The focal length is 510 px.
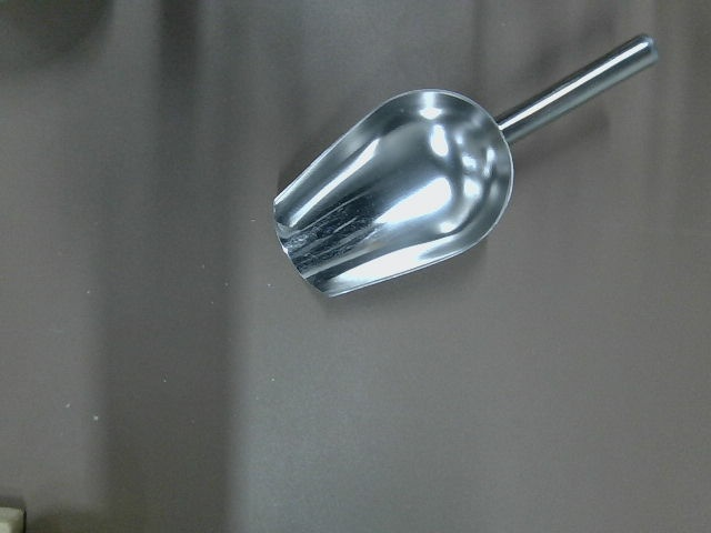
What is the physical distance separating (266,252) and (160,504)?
0.603 ft

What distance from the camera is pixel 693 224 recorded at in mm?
345

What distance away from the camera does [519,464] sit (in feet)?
1.158

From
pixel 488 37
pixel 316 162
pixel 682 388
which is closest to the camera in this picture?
pixel 316 162

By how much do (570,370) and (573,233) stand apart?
0.093m

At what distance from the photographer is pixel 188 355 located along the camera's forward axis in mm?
336

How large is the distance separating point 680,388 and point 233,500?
0.315 m

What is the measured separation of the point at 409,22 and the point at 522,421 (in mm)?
274

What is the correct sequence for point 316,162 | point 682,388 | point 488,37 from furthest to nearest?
point 682,388
point 488,37
point 316,162

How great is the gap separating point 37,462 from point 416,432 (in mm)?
252

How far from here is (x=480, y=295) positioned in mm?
342

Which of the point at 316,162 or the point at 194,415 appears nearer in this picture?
the point at 316,162

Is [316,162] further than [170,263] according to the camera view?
No

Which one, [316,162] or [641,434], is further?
[641,434]

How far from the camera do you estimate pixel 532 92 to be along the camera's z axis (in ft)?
1.094

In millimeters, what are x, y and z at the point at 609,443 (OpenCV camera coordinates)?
(175, 124, 355)

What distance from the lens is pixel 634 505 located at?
359 millimetres

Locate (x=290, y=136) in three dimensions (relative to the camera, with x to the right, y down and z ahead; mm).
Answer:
(-42, -82, 329)

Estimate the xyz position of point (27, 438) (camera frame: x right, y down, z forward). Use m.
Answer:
(-0.216, 0.114, 0.335)

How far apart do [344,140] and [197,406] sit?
198mm

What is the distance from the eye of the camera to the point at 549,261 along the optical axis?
343 millimetres

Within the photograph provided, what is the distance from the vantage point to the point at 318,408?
0.343 metres

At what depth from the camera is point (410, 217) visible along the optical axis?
0.316 meters
